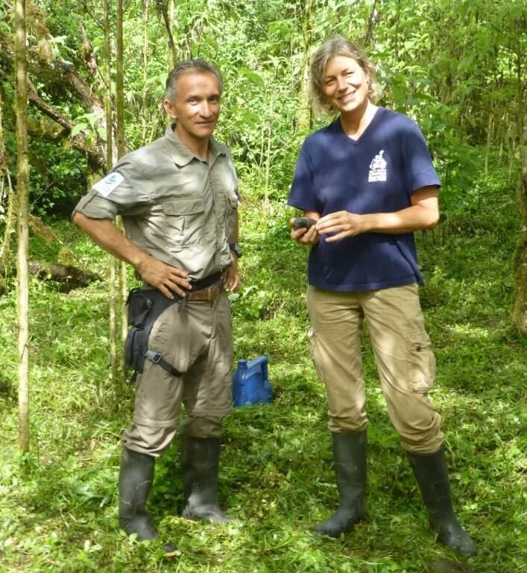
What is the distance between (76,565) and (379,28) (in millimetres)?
7132

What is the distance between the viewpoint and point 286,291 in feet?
22.7

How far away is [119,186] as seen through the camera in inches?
106

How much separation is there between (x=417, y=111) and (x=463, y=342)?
2.82 metres

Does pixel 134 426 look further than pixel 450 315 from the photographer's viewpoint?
No

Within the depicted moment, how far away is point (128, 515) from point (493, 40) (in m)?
6.20

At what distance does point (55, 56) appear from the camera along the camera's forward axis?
22.0ft

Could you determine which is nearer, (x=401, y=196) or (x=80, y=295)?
(x=401, y=196)

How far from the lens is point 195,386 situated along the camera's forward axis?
3.07 m

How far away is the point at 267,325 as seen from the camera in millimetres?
6137

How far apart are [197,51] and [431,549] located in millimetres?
4750

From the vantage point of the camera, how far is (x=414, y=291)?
284cm

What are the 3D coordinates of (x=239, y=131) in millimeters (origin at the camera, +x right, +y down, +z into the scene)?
(-385, -2494, 10836)

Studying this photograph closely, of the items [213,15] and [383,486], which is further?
[213,15]

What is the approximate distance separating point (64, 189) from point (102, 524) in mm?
9122

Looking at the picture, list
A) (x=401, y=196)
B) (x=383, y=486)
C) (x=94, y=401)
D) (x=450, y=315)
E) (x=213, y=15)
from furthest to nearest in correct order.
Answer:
(x=213, y=15)
(x=450, y=315)
(x=94, y=401)
(x=383, y=486)
(x=401, y=196)

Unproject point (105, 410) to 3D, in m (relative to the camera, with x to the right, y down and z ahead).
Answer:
(-1.01, 0.79, 4.28)

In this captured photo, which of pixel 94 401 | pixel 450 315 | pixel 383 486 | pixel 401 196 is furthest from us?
pixel 450 315

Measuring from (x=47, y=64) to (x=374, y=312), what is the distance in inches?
231

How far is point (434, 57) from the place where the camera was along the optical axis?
9.23m

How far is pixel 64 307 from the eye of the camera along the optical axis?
21.4 ft

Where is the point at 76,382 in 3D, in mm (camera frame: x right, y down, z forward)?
(-1292, 662, 4641)

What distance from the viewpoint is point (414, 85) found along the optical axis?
7727 millimetres
